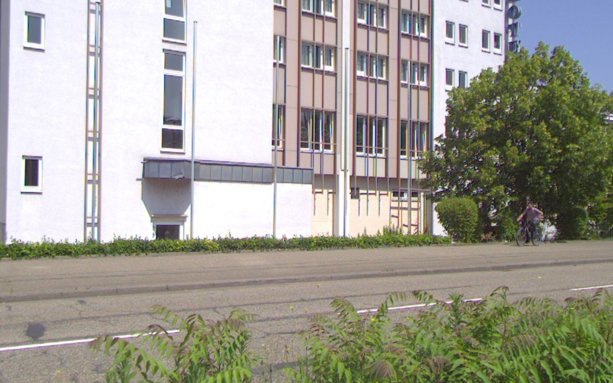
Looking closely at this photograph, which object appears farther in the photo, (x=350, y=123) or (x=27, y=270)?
(x=350, y=123)

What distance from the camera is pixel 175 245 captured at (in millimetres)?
16112

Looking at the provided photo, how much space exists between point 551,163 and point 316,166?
11.2 metres

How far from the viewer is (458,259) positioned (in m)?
16.8

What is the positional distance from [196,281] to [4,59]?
13.3 meters

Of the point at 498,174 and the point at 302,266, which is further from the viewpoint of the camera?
the point at 498,174

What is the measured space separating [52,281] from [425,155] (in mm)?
21884

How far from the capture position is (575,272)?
15187 millimetres

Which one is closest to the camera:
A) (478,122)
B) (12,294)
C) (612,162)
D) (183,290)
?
(12,294)

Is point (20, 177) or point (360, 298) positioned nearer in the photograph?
point (360, 298)

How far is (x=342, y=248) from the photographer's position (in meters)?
18.6

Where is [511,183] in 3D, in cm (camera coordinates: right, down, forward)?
(940, -36, 2757)

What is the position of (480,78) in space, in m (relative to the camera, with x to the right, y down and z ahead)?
(8.02, -5.09, 27.56)

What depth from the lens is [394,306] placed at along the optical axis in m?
9.27

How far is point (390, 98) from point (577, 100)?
1096cm

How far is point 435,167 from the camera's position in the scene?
27.9 metres

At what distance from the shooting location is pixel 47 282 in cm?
986

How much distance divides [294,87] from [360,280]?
19.1m

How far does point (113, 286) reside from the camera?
10.0 metres

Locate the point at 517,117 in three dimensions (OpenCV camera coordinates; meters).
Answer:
(9.91, -3.41, 28.22)

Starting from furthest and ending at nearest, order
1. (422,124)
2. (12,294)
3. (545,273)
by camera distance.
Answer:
(422,124)
(545,273)
(12,294)

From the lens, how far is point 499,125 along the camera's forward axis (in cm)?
2712

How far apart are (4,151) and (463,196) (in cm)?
1803
